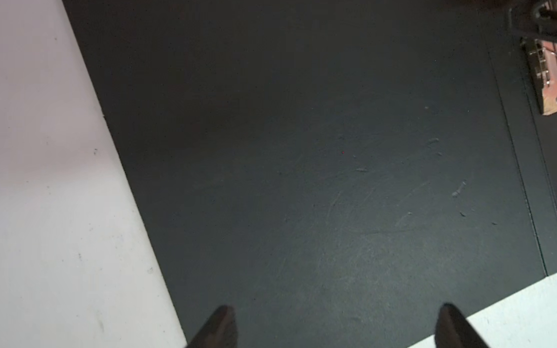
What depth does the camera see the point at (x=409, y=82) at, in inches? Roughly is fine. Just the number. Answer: 8
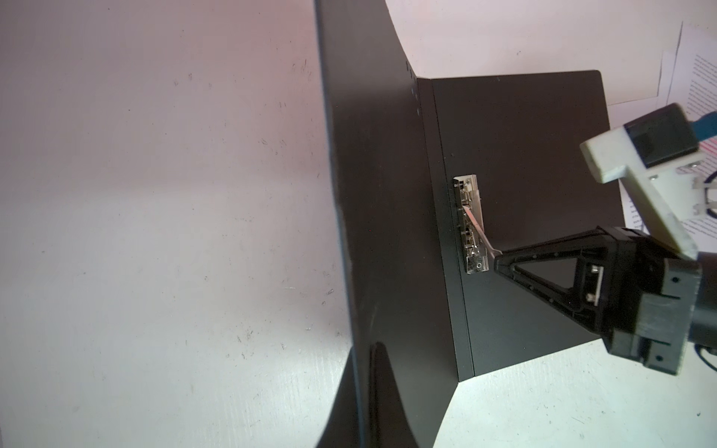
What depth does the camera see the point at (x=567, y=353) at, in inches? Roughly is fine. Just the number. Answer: 12
